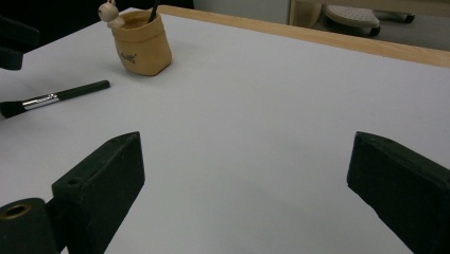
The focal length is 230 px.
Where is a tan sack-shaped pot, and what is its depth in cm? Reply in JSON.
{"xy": [142, 48], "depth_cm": 33.2}
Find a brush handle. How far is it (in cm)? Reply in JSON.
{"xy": [89, 88], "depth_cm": 34.4}
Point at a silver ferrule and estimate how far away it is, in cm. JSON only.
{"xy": [41, 101], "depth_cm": 33.2}
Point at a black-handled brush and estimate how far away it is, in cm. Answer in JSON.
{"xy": [13, 108], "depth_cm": 32.3}
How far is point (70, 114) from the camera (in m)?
0.315
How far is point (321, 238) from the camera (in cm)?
17.6
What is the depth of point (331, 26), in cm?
173.0
